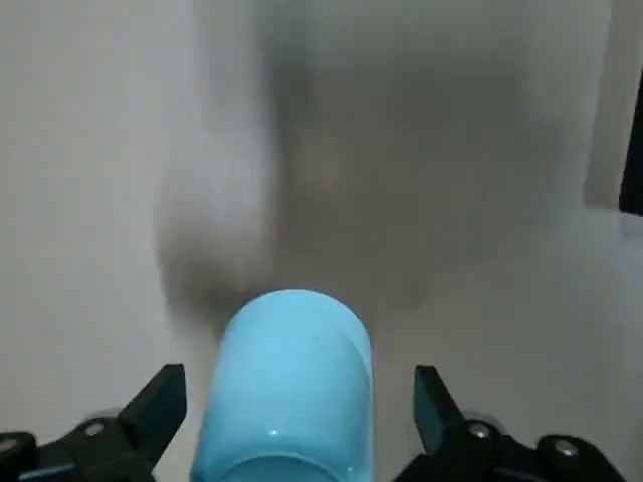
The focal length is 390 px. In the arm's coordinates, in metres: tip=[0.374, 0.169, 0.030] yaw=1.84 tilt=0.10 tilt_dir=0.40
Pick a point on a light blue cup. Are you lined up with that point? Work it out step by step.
Light blue cup: at (285, 387)
Going straight down, the gripper lands at: (302, 372)
Error right in the picture ≈ -0.004 m
Error up in the picture ≈ 0.012 m, ignoring height (the point only appears below the landing spot because of the viewpoint)
Picture right, in the arm's axes = (cos(yaw), sin(yaw)) = (cos(1.84), sin(1.84)) = (-0.266, 0.964)
Picture up, in the arm's axes = (-sin(yaw), cos(yaw)) = (-0.964, -0.266)
Move = error right × picture right + error up × picture up = -0.004 × (-0.266, 0.964) + 0.012 × (-0.964, -0.266) = (-0.011, -0.007) m
Target = tip + move = (0.374, 0.169) + (-0.011, -0.007) = (0.363, 0.162) m
Distance to move = √((-0.011)² + (-0.007)²) = 0.013 m
Lined up (within 0.02 m)? 0.013 < 0.02, so yes
